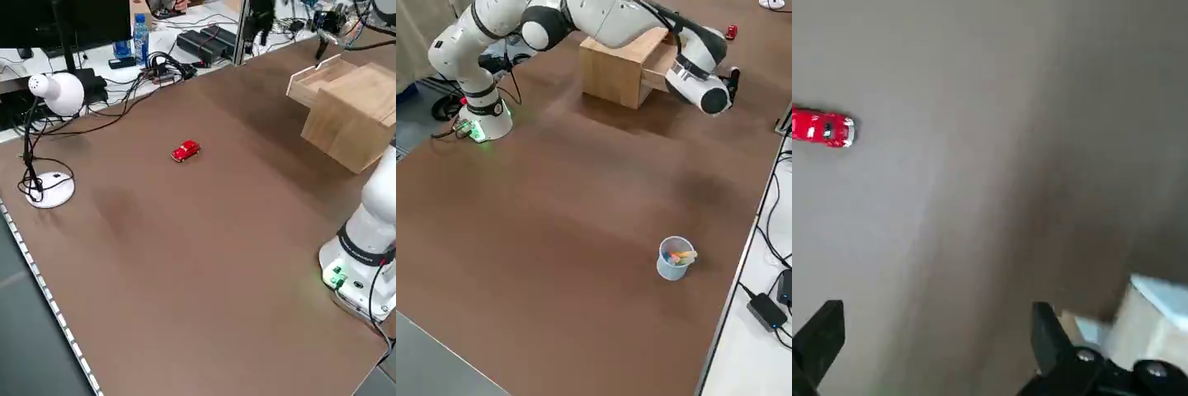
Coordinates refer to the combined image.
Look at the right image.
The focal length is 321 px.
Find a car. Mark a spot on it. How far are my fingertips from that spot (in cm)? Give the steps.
Where the fingertips would meet: at (940, 306), depth ≈ 15.6 cm
Car: at (813, 125), depth ≈ 40.0 cm
Ahead = object depth - fingertip depth = 40.0 - 15.6 = 24.4 cm
Right of the fingertips ≈ -17.2 cm
Down from the fingertips ≈ -14.7 cm
Straight-line distance = sqrt(ahead^2 + right^2 + down^2) = sqrt(24.4^2 + (-17.2)^2 + (-14.7)^2) = 33.3 cm
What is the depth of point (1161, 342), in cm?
30.6
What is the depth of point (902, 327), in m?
0.510
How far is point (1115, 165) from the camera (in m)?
0.426
